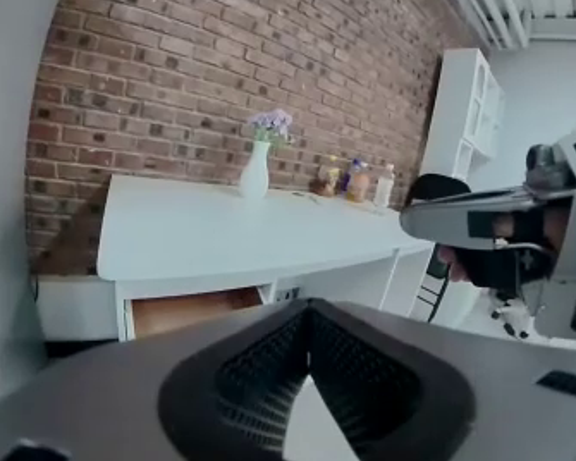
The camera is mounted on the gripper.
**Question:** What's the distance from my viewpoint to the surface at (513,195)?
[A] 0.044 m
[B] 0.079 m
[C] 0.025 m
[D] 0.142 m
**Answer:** [D]

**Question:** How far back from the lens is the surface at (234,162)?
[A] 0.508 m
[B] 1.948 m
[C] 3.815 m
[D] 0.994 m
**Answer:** [D]

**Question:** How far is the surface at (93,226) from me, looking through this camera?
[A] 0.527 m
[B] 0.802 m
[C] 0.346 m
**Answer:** [B]

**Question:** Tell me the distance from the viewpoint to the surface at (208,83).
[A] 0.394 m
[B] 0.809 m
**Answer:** [B]

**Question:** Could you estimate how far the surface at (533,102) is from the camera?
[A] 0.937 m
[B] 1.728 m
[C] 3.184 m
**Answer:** [B]

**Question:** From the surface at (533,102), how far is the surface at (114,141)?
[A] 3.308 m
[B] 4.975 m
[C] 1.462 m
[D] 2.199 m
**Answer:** [A]

